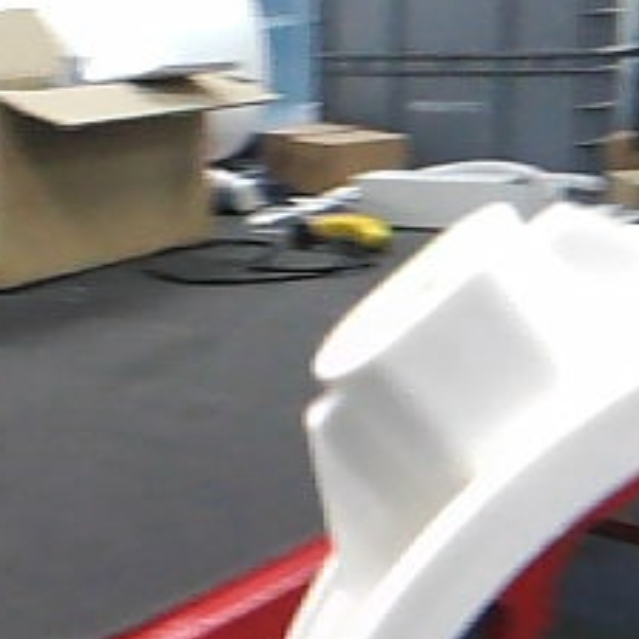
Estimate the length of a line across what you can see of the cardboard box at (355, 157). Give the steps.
True size ≈ 24.3 cm
Edges: (262, 157), (407, 157)
Size in pixels = 407 − 262 = 145 px
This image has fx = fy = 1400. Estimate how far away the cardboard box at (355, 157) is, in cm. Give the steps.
Distance from the camera = focal length × true size ÷ size in pixels = 1400 × 24.3 ÷ 145 = 234.6 cm
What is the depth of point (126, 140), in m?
1.88
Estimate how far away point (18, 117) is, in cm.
172.6
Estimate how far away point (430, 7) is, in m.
2.39
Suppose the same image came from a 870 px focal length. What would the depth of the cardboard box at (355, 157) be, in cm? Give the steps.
Distance from the camera = focal length × true size ÷ size in pixels = 870 × 24.3 ÷ 145 = 145.8 cm
